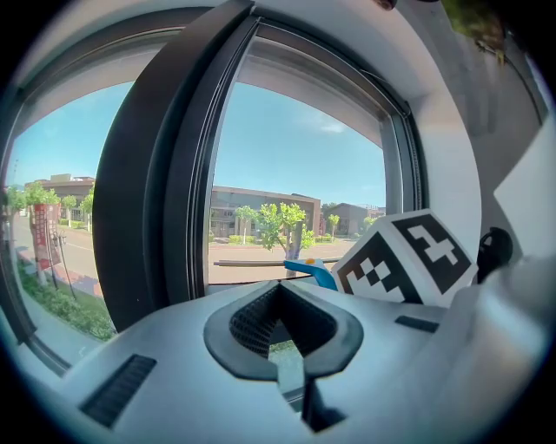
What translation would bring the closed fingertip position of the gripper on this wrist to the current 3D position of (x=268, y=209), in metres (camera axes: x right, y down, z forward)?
(-0.043, -0.084, 0.332)

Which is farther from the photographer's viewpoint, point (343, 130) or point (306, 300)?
point (343, 130)

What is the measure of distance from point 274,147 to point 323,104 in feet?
1.091

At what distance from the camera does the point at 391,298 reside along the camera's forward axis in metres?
0.053

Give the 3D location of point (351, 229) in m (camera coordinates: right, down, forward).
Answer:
(0.334, 0.051, 0.562)

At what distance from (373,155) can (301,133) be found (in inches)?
17.18

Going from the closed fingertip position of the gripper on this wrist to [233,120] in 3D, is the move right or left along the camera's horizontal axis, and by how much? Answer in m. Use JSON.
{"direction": "left", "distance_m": 0.162}

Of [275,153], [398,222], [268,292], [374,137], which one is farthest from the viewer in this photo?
[374,137]

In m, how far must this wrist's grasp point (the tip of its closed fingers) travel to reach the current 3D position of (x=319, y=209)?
0.429

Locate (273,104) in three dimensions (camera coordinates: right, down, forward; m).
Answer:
(-0.022, -0.423, 0.395)

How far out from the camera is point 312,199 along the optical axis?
48.9 cm

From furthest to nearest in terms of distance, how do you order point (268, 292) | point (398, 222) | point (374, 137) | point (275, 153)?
point (374, 137) > point (275, 153) > point (268, 292) > point (398, 222)

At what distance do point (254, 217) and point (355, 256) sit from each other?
1.218ft

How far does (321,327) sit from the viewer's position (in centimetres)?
6.1

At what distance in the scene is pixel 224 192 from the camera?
0.390m

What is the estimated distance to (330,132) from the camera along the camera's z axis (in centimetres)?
48.5

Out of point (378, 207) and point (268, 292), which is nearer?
point (268, 292)

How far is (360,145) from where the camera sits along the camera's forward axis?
53.7 cm

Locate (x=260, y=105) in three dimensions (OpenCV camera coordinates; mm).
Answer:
(-68, -406, 382)

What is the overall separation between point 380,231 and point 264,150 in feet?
1.442

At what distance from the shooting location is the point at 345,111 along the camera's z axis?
0.488 meters

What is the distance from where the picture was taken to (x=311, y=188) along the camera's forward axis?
48.4 centimetres

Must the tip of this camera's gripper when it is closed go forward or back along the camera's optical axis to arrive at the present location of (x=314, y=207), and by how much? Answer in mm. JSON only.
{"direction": "forward", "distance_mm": 386}

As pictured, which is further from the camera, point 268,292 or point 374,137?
point 374,137

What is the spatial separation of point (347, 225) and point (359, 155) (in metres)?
0.347

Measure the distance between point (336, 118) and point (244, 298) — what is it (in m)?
0.711

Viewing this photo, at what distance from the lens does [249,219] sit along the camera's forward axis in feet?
1.390
